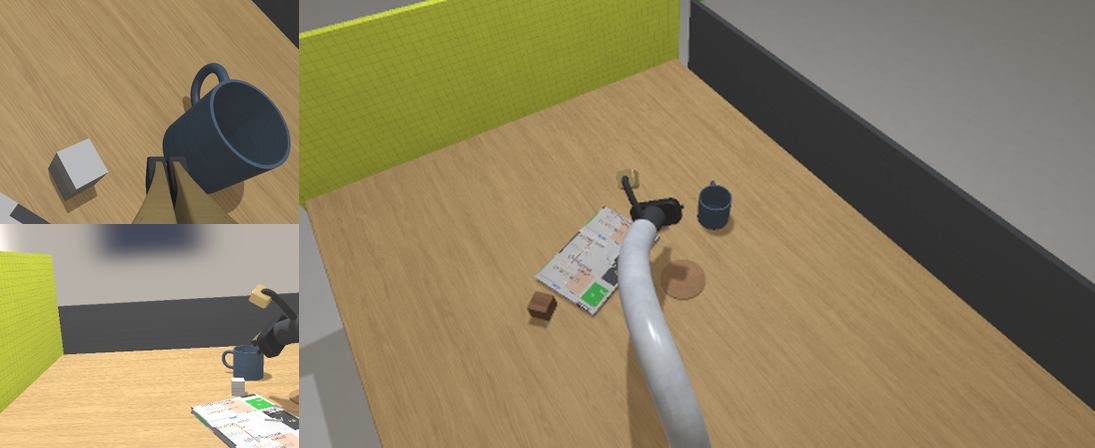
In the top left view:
fingertip closer (the mug or the block) ... block
